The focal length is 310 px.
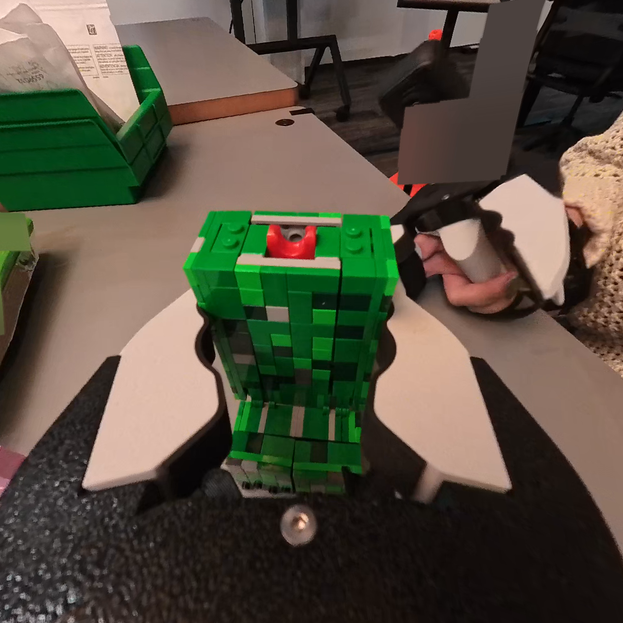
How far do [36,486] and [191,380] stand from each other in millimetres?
34

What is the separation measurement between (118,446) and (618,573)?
9.0 centimetres

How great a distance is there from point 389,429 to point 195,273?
2.81 inches

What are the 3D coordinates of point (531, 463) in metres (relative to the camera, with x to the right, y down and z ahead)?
(0.045, 0.031, 0.065)

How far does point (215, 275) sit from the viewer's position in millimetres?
96

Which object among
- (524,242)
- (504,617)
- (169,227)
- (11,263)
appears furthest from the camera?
(169,227)

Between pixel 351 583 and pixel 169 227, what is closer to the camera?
pixel 351 583

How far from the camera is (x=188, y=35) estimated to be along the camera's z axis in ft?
3.416

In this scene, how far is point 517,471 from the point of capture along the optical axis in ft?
0.209

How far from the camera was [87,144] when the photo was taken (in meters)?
0.322

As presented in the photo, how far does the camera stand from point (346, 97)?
2.487 metres

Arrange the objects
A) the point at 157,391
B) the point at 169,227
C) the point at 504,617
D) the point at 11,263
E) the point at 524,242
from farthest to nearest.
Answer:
the point at 169,227, the point at 11,263, the point at 524,242, the point at 157,391, the point at 504,617

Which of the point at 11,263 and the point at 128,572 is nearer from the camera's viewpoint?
the point at 128,572

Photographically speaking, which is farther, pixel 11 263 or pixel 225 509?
pixel 11 263

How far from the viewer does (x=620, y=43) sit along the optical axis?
1443 millimetres

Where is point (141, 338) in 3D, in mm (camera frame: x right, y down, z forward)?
(-53, 8, 92)

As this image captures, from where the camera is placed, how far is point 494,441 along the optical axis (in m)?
0.069

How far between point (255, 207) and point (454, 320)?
26.3cm

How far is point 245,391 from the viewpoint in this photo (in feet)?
0.509

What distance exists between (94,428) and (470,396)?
3.50 inches

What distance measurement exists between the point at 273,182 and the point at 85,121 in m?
0.216

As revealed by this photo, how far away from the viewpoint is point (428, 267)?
26.7 cm

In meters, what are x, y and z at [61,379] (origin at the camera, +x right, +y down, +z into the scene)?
(-0.192, 0.053, 0.227)
